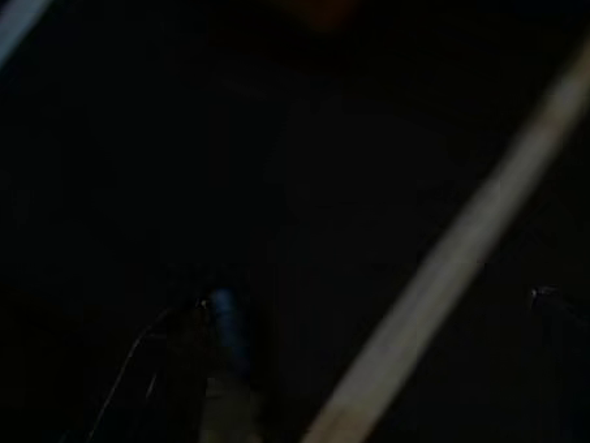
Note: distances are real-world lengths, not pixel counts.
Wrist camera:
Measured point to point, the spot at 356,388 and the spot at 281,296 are 14.2 cm apart.
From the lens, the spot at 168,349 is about 8.1 cm away.
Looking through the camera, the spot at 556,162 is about 60.7 cm away.
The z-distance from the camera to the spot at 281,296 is 63.4 cm.
